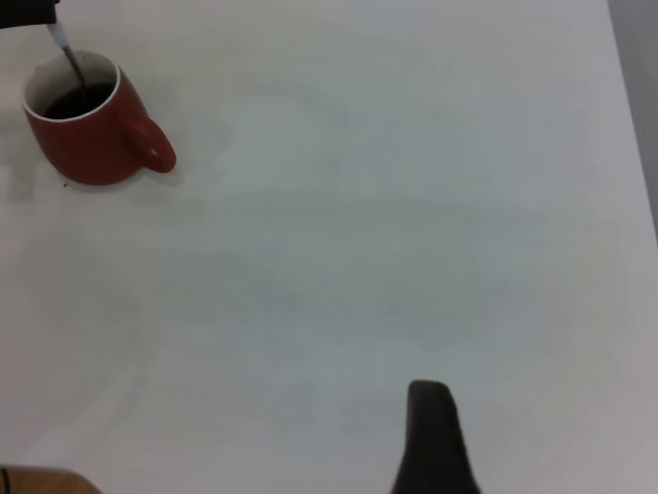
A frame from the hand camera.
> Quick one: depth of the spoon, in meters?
Approximately 0.550 meters
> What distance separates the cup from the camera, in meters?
Approximately 0.511 meters
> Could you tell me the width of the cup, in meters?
Approximately 0.096 meters
